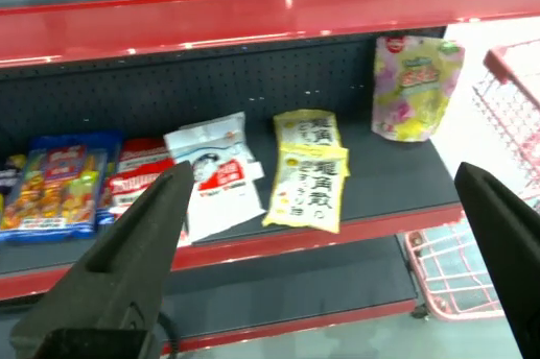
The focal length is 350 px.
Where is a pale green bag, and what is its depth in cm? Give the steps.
Location: (414, 86)
Endpoints: (414, 141), (420, 37)
Apparent size = √((420 − 414)² + (141 − 37)²) = 104 px
True size ≈ 20.0 cm
Depth = focal length × true size ÷ apparent size = 350 × 20.0 ÷ 104 = 67.3 cm
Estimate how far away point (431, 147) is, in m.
0.731
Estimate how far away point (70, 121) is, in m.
0.692
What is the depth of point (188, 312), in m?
0.914
